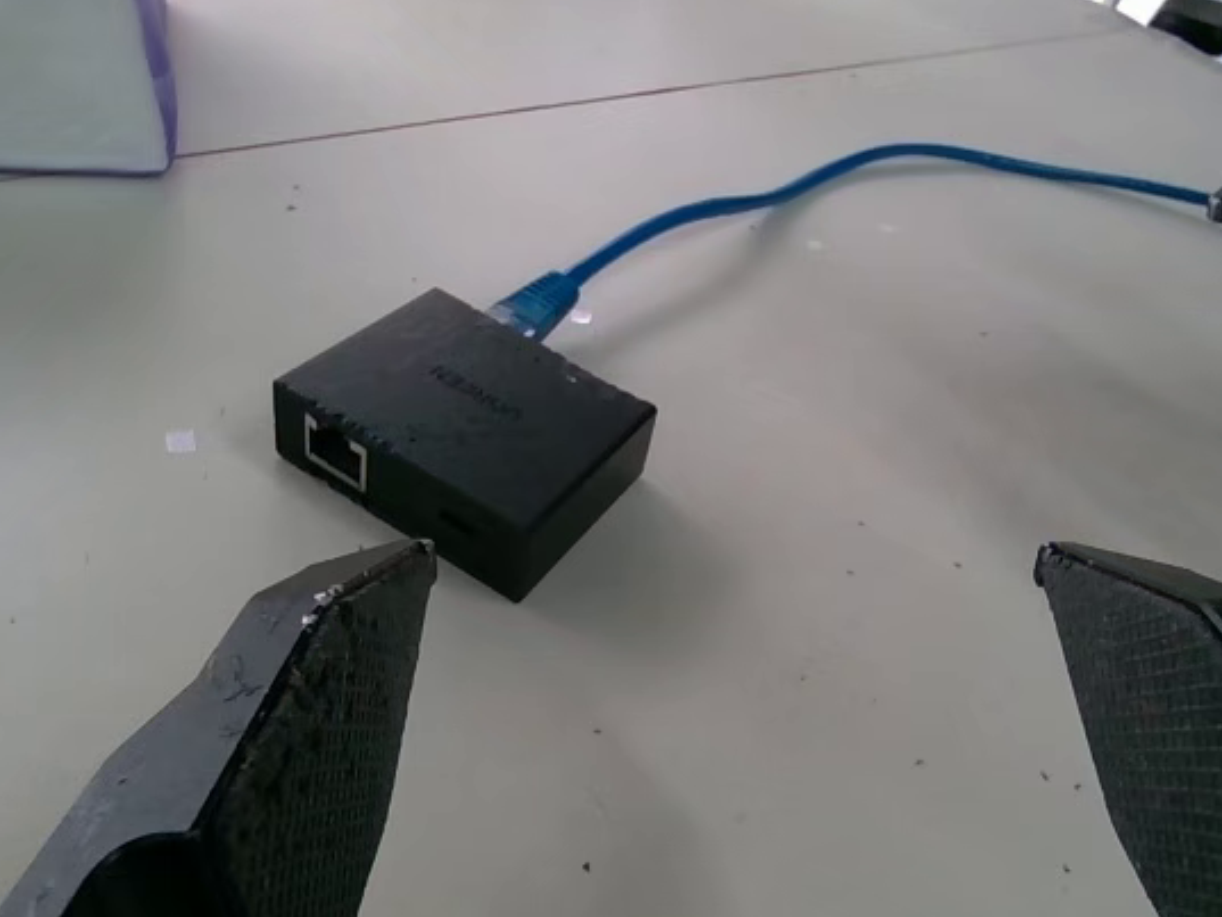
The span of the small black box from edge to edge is 5.8 cm.
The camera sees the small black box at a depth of 16.0 cm.
